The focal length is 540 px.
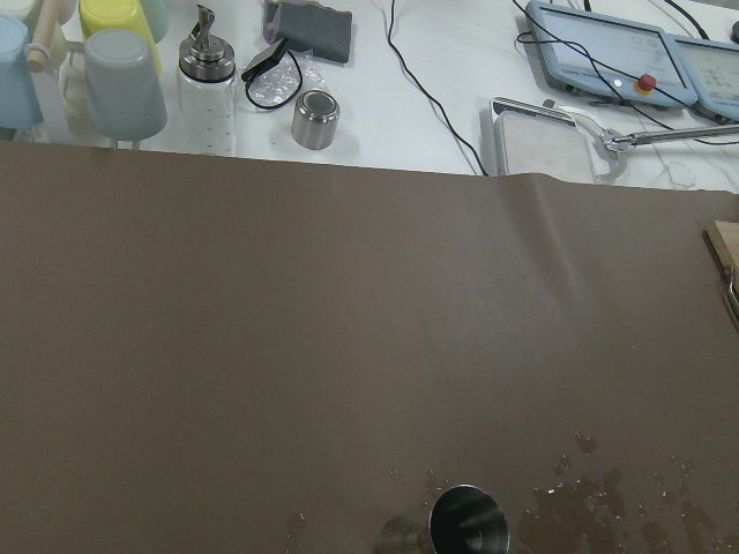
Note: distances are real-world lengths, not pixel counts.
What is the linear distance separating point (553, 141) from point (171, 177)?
541 mm

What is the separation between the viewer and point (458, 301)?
0.511m

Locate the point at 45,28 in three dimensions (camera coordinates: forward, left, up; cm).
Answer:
(47.2, 28.7, 22.3)

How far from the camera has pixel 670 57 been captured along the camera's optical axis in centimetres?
100.3

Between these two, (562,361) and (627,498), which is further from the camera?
(562,361)

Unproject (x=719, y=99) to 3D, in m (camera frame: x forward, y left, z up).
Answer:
(0.980, -0.641, 0.331)

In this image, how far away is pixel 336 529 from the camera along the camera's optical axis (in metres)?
0.383

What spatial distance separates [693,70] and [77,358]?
3.661 feet

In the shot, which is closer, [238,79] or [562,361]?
[562,361]

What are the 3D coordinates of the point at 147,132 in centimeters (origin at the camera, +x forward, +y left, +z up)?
(54.0, 22.4, 14.9)

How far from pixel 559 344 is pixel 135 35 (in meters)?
0.495

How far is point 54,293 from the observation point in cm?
41.9

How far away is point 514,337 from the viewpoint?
0.505 metres

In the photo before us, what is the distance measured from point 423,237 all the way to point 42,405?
1.158 ft

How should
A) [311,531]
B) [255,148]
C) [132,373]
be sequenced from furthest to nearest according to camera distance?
[255,148] → [132,373] → [311,531]

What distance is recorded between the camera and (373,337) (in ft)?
1.538

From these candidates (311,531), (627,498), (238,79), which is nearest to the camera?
(311,531)

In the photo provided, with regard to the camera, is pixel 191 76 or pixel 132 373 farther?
pixel 191 76

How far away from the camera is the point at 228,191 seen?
50.8 cm

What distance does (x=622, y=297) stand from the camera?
22.28 inches

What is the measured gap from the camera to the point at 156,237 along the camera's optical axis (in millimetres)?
466

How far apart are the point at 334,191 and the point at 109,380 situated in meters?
0.269

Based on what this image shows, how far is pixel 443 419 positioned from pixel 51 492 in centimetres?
28.8
